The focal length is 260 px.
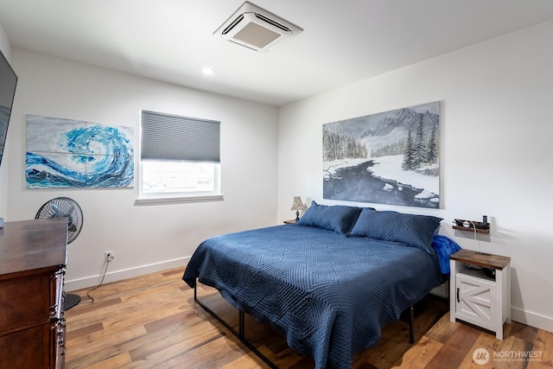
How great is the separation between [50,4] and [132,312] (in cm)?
264

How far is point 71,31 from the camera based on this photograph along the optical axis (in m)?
2.29

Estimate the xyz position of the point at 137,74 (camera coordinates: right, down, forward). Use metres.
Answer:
(-1.74, -1.38, 3.28)

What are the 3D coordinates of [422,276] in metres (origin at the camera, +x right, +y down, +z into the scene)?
(1.21, 0.76, 2.16)

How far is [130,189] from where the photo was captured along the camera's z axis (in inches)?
129

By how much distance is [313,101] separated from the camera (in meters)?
4.14

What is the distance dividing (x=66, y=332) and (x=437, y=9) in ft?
12.8

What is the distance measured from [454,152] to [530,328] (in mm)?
1643

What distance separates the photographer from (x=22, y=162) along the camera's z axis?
2.65m

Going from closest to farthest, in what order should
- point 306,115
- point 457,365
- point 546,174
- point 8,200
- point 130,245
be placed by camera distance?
point 457,365, point 546,174, point 8,200, point 130,245, point 306,115

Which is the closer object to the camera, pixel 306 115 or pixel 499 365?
pixel 499 365

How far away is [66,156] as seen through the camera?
9.34ft

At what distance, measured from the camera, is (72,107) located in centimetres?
289

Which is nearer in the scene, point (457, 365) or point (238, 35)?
point (457, 365)

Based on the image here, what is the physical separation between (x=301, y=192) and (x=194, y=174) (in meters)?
1.72

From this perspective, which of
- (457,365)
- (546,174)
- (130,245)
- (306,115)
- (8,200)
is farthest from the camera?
(306,115)

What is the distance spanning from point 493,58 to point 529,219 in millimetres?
1490

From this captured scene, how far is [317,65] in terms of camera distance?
298 centimetres

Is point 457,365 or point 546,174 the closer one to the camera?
point 457,365

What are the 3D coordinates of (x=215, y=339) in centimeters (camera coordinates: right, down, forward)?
(-49, 123, 208)

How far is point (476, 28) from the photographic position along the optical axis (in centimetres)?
224

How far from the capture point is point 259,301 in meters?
1.85

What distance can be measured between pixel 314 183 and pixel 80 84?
3248mm
